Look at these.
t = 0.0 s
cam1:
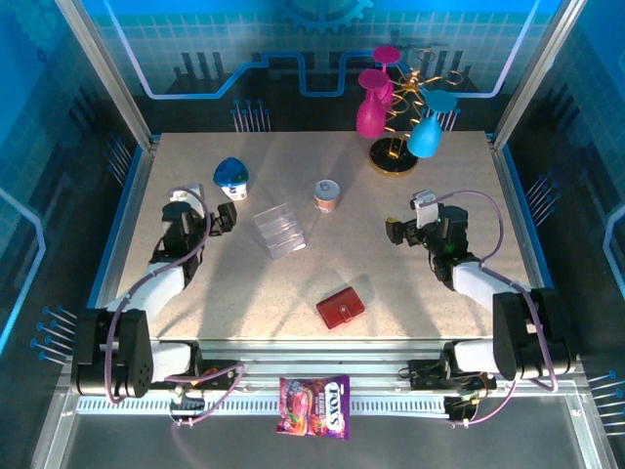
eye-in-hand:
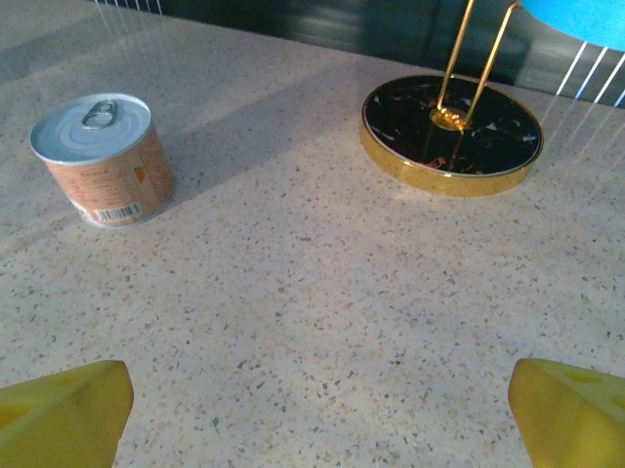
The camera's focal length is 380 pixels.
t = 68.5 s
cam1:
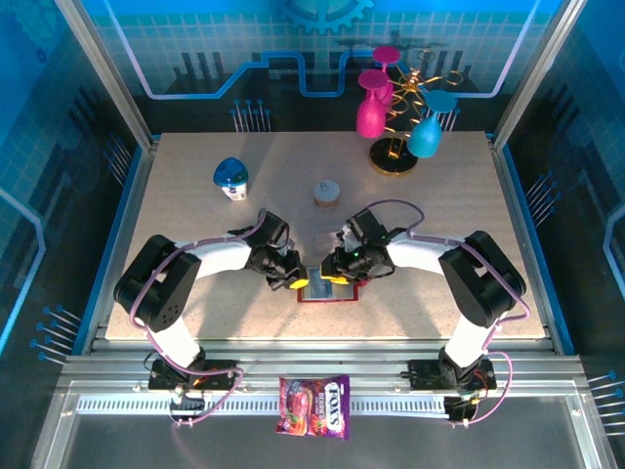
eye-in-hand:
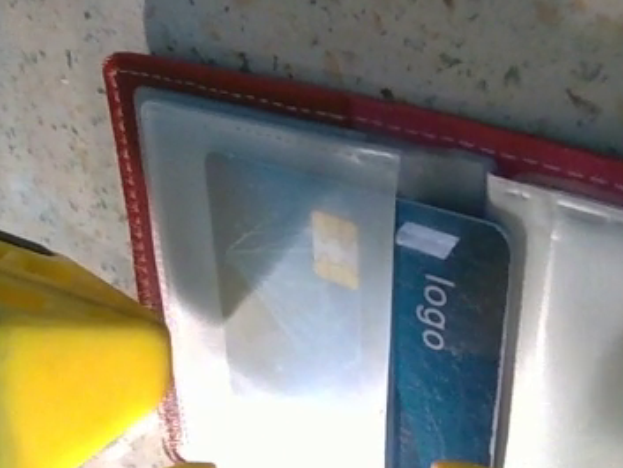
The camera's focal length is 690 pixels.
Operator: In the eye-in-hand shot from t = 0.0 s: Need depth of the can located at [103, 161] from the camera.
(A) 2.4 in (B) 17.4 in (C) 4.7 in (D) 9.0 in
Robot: (D) 9.0 in
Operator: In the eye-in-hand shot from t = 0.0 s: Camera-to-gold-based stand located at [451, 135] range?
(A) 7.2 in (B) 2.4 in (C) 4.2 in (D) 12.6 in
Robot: (D) 12.6 in
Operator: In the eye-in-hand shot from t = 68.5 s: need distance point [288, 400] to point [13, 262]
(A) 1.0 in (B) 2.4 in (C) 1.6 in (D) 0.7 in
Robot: (B) 2.4 in
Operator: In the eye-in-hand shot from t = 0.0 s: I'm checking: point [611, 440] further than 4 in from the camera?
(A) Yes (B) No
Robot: (B) No
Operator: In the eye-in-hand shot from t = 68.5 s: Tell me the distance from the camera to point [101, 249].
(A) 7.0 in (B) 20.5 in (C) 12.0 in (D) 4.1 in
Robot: (A) 7.0 in
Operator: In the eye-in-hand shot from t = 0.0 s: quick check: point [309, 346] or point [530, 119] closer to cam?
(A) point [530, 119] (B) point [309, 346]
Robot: (B) point [309, 346]
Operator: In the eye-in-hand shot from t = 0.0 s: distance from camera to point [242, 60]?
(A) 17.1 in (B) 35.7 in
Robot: (A) 17.1 in
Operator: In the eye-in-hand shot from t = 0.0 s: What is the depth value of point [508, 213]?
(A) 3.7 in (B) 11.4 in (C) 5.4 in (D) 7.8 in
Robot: (B) 11.4 in
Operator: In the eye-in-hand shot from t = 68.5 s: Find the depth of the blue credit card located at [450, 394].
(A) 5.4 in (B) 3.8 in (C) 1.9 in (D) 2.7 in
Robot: (B) 3.8 in
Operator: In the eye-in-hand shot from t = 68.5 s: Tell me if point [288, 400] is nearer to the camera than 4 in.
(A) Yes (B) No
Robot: (B) No
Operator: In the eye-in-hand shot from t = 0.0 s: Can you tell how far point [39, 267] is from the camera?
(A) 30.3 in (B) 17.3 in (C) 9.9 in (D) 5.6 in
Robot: (C) 9.9 in
